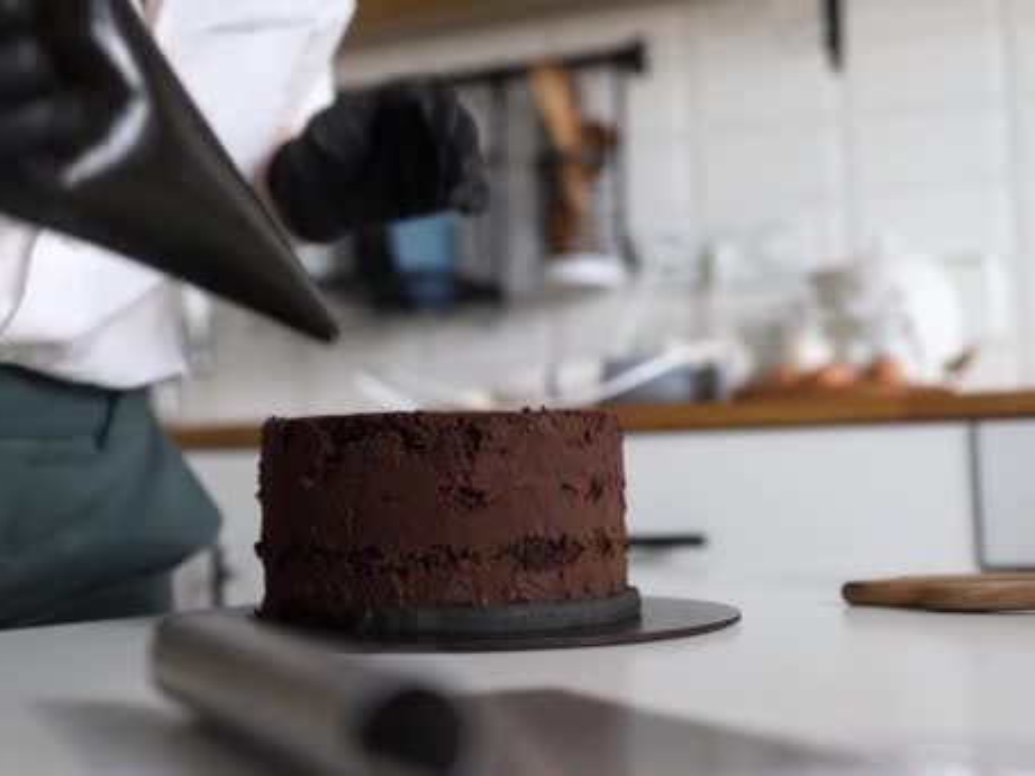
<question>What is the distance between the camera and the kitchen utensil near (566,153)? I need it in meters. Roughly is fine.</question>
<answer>2.48 m</answer>
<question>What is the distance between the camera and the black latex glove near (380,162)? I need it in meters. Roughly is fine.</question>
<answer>1.26 m</answer>
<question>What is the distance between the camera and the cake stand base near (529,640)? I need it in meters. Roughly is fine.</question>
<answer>0.95 m</answer>
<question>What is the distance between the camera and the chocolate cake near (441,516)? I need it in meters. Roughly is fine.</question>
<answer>0.98 m</answer>
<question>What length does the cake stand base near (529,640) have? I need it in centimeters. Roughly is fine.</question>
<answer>24 cm</answer>
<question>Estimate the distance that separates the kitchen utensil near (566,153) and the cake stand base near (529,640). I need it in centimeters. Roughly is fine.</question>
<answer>158 cm</answer>
